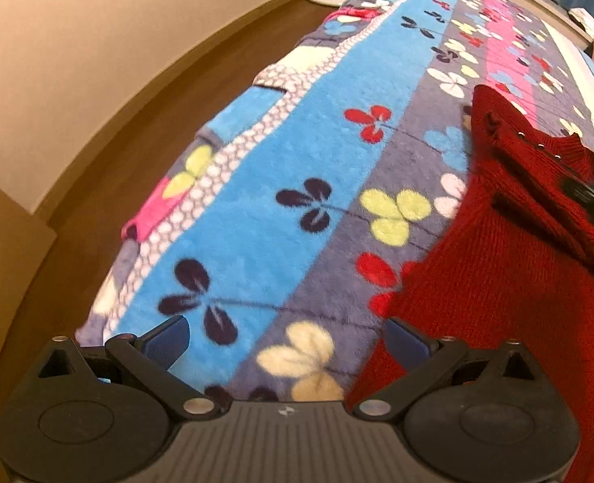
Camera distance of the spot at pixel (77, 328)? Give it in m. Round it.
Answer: The spot at pixel (77, 328) sits about 0.65 m away.
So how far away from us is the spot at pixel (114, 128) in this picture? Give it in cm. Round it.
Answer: Depth: 90 cm.
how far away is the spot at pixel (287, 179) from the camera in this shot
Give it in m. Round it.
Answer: 0.27 m.
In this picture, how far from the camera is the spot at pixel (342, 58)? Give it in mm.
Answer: Looks like 357 mm.
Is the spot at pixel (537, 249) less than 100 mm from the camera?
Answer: No
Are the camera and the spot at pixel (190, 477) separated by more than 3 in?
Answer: No
